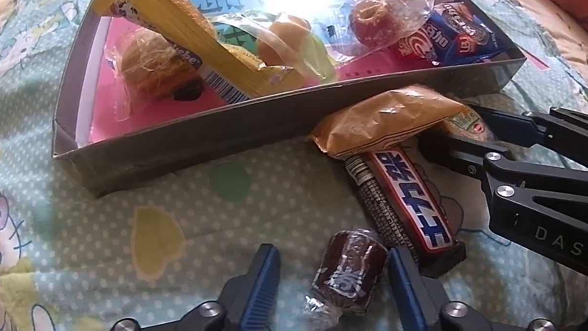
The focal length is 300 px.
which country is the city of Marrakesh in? Marrakesh is in Morocco.
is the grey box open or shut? It's open, with snacks visible inside.
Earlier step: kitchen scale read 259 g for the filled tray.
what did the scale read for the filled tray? 259 g
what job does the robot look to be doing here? It looks like it's picking up wrapped snacks, probably to put them in the box.
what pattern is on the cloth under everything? It has small white dots on pale green, with hearts and other printed shapes.
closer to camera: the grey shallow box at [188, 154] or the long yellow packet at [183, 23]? the long yellow packet
